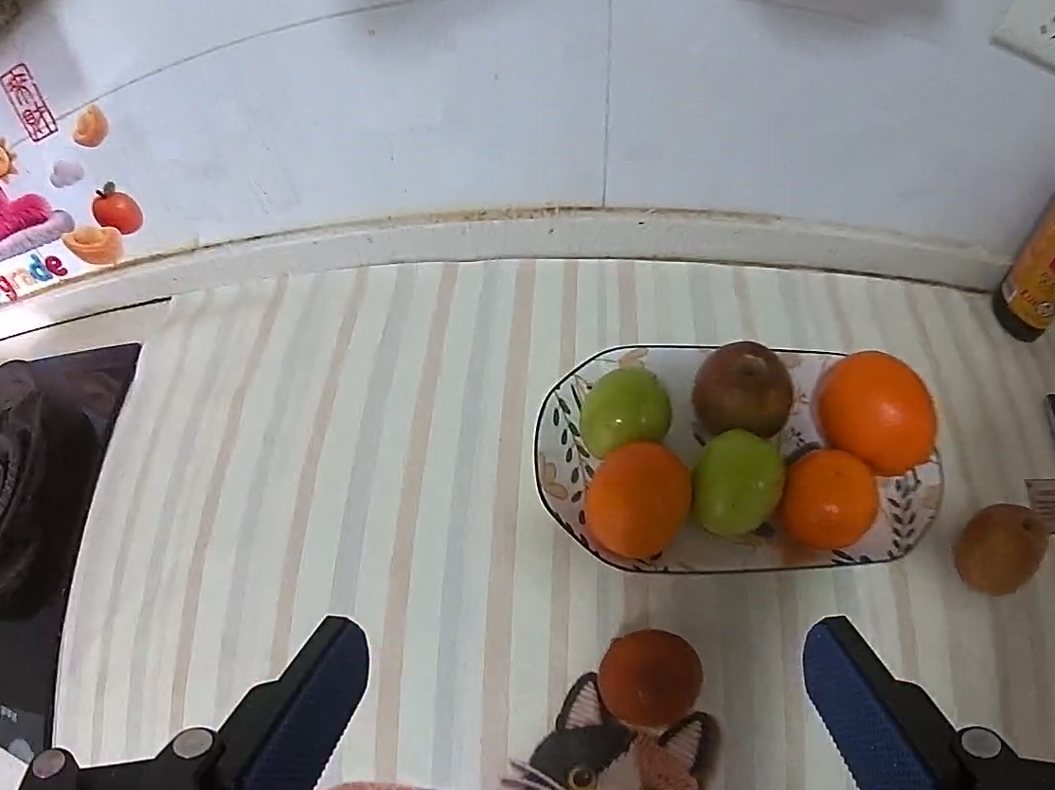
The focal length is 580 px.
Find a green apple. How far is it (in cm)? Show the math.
Position in the image: (739, 473)
Opposite edges: (739, 429), (739, 535)
Span in pixels = 535 - 429 = 106 px
Actual span ≈ 6.1 cm
Depth = focal length × actual span / span in pixels = 580 × 6.1 / 106 = 33.4 cm
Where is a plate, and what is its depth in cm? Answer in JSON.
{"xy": [912, 499], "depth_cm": 35.2}
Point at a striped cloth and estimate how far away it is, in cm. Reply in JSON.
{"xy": [323, 443], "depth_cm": 38.9}
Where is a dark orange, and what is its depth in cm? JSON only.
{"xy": [875, 409], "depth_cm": 32.0}
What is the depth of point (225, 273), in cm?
45.0
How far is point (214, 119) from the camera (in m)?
0.32
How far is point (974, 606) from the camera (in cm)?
33.4
